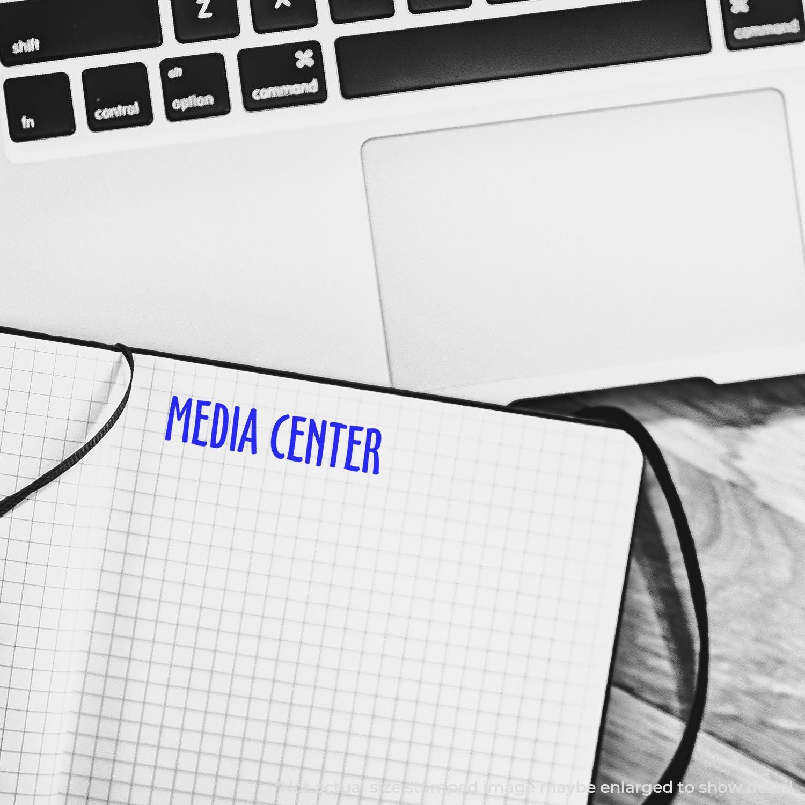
What's the actual width across the black key located at x=282, y=75?
2.0 cm.

Guess how far the black key located at x=282, y=75 is from the lens.
26.4 cm.

